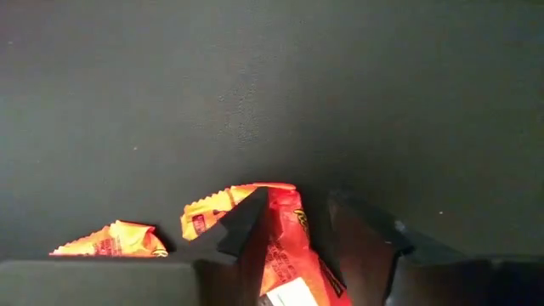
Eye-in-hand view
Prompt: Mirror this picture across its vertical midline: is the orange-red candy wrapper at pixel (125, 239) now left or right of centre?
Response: Right.

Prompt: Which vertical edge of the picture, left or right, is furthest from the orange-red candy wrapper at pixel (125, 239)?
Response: Right.

